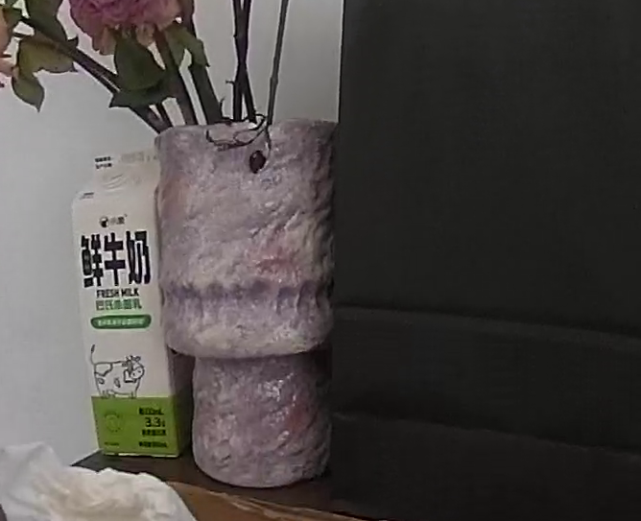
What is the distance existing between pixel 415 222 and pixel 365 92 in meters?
0.081

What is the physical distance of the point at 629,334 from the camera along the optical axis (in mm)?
340

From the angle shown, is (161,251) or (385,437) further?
(161,251)

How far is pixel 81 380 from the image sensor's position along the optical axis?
0.692 metres

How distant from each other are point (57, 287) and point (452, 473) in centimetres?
46.7

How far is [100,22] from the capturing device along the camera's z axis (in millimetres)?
385

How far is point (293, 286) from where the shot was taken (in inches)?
17.43

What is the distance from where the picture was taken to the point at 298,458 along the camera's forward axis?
1.543 ft

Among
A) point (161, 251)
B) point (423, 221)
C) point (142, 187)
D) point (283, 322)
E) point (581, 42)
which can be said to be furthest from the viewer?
point (142, 187)

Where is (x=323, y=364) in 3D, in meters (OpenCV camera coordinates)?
(0.002, 0.069, 0.475)

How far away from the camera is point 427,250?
15.47 inches

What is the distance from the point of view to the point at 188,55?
43.9 cm

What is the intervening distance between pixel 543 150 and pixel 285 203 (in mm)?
159

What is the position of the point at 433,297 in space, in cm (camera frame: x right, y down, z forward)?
(6.2, 2.0, 39.5)

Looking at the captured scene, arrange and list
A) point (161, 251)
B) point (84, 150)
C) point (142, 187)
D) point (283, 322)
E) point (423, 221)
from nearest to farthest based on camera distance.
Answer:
1. point (423, 221)
2. point (283, 322)
3. point (161, 251)
4. point (142, 187)
5. point (84, 150)

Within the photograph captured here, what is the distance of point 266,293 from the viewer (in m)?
0.439

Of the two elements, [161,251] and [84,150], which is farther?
[84,150]

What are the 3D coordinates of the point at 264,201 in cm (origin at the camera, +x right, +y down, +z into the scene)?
(-3.4, -3.7, 43.4)

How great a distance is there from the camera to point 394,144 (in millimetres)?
397

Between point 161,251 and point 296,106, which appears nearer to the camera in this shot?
point 161,251

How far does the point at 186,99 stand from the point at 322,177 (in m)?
0.100

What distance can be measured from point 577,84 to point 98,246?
0.350m

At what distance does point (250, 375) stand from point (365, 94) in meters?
0.193
